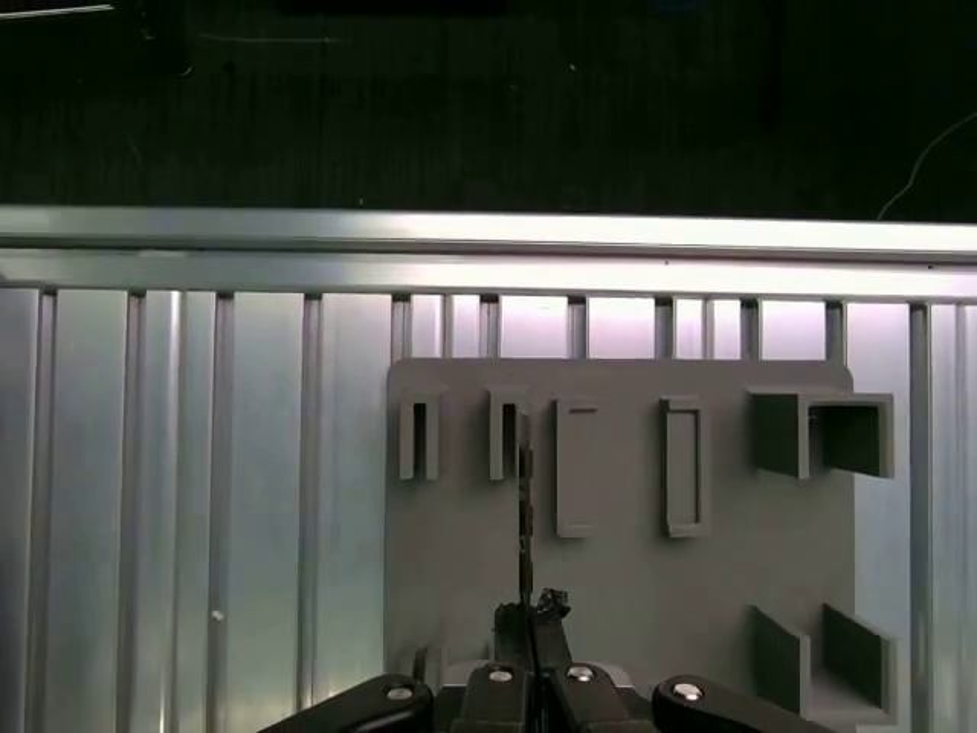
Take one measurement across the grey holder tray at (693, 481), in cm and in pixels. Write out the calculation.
True size ≈ 20.6 cm
Edges: (387, 541), (853, 546)
Apparent size = sqrt((853 - 387)^2 + (546 - 541)^2) = 466 px
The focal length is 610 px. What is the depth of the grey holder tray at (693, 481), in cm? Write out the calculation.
Distance from the camera = focal length * true size / apparent size = 610 * 20.6 / 466 = 27.0 cm
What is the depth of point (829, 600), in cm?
26.5
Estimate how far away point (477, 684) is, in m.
0.107
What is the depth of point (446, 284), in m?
0.271
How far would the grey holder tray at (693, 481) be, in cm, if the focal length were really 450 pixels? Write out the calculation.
Distance from the camera = focal length * true size / apparent size = 450 * 20.6 / 466 = 19.9 cm
